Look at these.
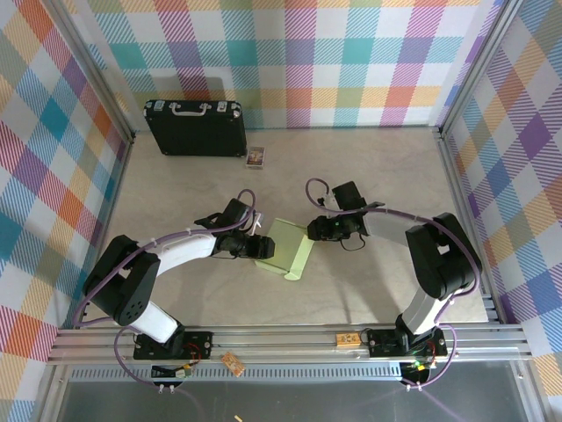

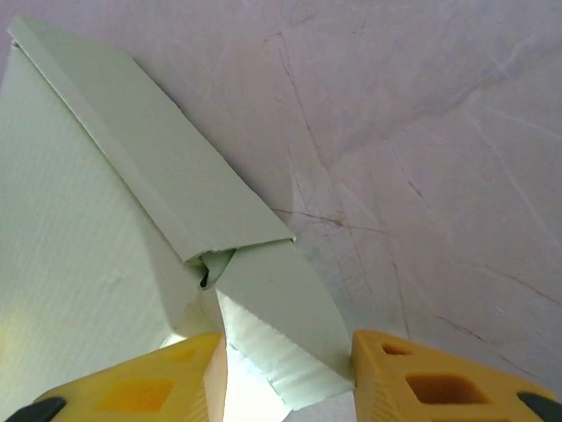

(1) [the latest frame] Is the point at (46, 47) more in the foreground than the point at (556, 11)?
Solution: Nope.
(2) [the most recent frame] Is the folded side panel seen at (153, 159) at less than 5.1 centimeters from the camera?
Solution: Nope.
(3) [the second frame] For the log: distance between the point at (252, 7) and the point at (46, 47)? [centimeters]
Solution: 6.2 centimeters.
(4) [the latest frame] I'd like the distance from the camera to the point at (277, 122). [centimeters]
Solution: 12.2 centimeters.
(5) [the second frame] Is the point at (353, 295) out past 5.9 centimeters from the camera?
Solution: Yep.
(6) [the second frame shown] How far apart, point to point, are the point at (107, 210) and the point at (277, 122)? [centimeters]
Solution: 5.4 centimeters.
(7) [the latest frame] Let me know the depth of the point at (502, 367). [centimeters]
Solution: 9.5 centimeters.
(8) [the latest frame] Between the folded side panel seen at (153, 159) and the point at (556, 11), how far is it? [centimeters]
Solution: 9.8 centimeters.
